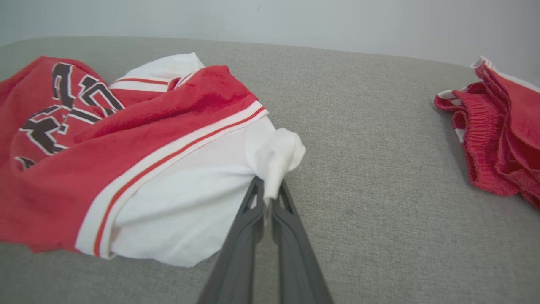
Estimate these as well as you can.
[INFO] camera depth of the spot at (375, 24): 48 cm.
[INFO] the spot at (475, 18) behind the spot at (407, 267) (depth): 28 cm.
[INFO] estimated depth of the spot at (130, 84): 19 cm.
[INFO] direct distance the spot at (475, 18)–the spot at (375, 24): 21 cm.
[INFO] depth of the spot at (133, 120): 14 cm.
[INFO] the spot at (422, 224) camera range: 17 cm.
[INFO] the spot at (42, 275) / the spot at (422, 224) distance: 31 cm.
